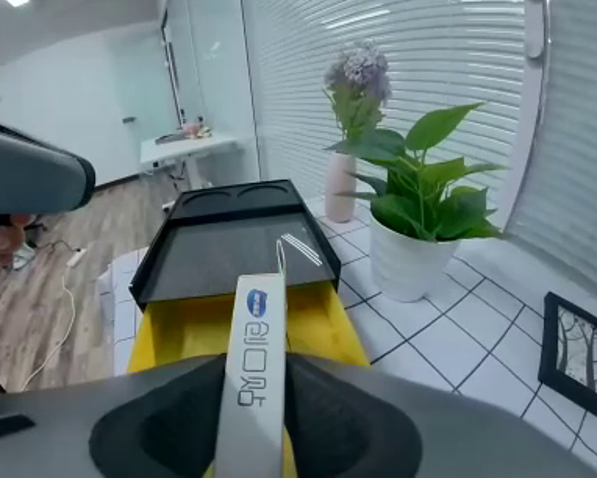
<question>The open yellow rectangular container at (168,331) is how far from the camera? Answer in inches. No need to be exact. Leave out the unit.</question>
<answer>9</answer>
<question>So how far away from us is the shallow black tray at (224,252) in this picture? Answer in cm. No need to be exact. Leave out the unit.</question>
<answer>27</answer>
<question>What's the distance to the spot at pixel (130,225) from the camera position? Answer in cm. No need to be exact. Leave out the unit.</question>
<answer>215</answer>
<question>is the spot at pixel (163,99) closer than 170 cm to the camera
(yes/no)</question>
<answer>No.</answer>
